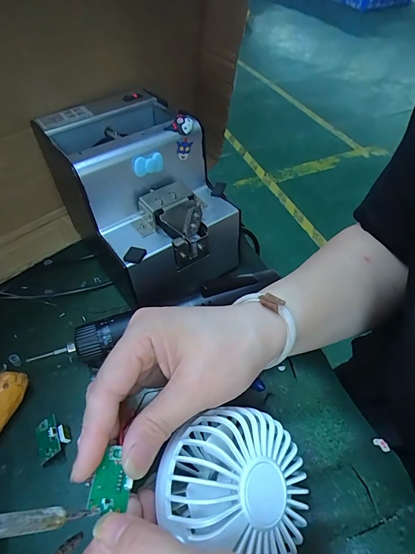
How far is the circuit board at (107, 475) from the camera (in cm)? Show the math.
Edge pixels: (119, 445), (101, 514)
True span ≈ 3.8 cm
Apparent span = √((119 − 101)² + (514 − 445)²) = 71 px
Focal length ≈ 350 px
Distance from the camera = focal length × true span ÷ apparent span = 350 × 3.8 ÷ 71 = 18.7 cm
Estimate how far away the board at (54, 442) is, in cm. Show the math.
Edge pixels: (38, 455), (68, 427)
True span ≈ 3.2 cm
Apparent span = √((68 − 38)² + (455 − 427)²) = 41 px
Distance from the camera = focal length × true span ÷ apparent span = 350 × 3.2 ÷ 41 = 27.3 cm
